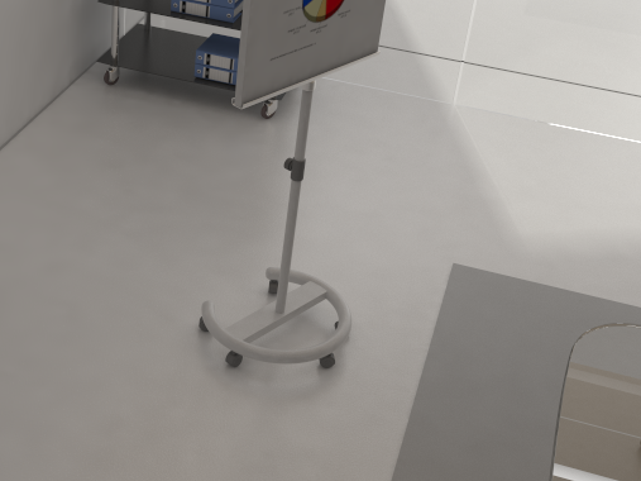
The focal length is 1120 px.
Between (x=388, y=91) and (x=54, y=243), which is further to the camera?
(x=388, y=91)

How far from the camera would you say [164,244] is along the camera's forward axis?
4.53 metres

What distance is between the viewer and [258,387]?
12.7 ft

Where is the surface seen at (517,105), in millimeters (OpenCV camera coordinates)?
(1007, -693, 5886)

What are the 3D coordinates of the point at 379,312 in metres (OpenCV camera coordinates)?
(0.22, 0.27, 4.33)

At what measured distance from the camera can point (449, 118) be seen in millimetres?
5825

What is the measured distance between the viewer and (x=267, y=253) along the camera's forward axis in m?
4.57

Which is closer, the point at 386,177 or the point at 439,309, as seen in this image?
the point at 439,309

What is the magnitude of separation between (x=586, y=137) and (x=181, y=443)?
3.08 metres

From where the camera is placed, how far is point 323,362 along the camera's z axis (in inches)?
157

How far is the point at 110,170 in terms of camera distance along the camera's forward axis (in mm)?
4980

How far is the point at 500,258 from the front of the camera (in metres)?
4.75

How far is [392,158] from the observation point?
538cm

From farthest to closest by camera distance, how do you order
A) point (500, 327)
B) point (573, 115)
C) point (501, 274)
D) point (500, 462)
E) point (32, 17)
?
point (573, 115)
point (32, 17)
point (501, 274)
point (500, 327)
point (500, 462)

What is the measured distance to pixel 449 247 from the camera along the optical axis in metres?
4.78

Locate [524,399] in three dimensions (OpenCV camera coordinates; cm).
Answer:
(70, 55, 400)

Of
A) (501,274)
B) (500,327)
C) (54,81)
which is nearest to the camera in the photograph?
(500,327)

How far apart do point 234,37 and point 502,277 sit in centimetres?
198

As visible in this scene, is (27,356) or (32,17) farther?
(32,17)

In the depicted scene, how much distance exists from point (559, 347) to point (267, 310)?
1.10 m

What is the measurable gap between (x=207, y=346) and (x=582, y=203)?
2073 mm

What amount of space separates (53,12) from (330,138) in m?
1.47

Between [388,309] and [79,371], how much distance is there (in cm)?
123
